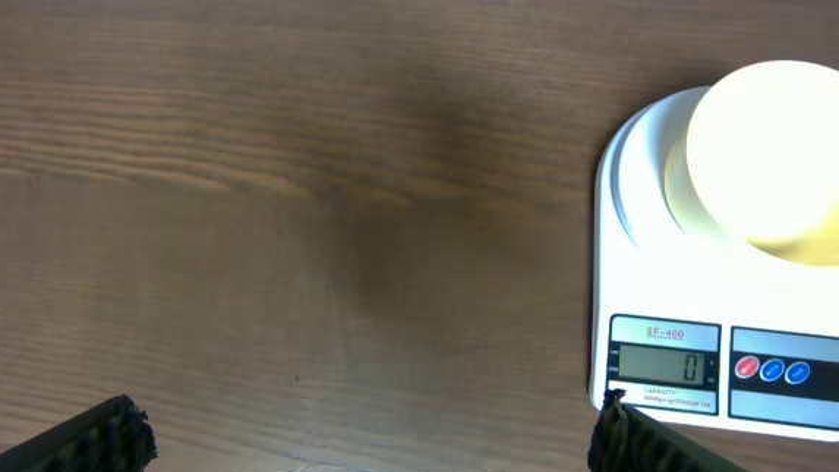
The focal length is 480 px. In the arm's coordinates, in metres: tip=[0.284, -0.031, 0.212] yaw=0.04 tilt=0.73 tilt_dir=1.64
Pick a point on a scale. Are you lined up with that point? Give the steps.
Scale: pixel (716, 314)
Going straight down, the gripper lands at: (382, 406)
Error right in the picture: about 0.207 m
Error up in the picture: about 0.056 m
Picture right, in the arm's axes = (cos(yaw), sin(yaw)) = (cos(0.04), sin(0.04)) = (0.999, 0.040)
Picture up, in the arm's axes = (-sin(yaw), cos(yaw)) = (-0.040, 0.999)
Move = error right * picture right + error up * picture up = 0.207 * (0.999, 0.040) + 0.056 * (-0.040, 0.999) = (0.205, 0.064) m
New position = tip + move = (0.284, -0.031) + (0.205, 0.064) = (0.489, 0.033) m
Length of the move = sqrt(0.205^2 + 0.064^2) = 0.215 m
Lined up (within 0.02 m)? 0.215 >= 0.02, so no
